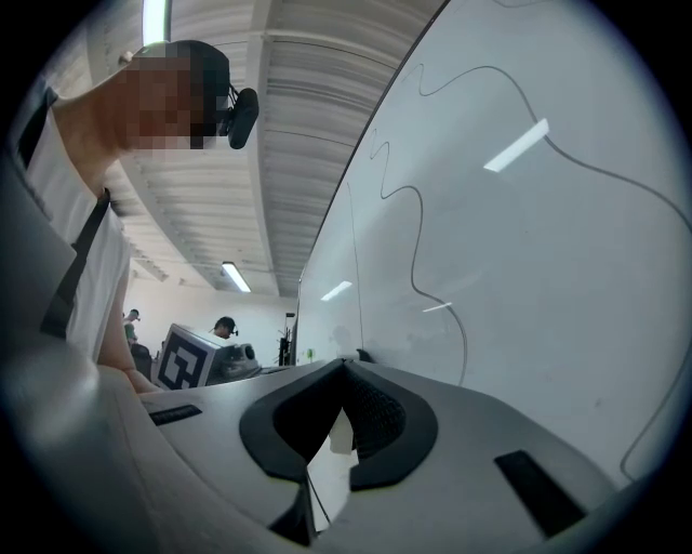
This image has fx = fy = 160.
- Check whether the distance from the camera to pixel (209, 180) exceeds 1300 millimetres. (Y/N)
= Y
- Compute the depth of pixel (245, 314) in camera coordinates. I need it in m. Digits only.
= 4.355
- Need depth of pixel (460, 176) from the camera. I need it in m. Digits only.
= 0.112
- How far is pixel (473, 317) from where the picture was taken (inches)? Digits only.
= 3.8
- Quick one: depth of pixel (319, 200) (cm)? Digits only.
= 213.8
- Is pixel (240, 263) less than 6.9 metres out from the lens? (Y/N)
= Y
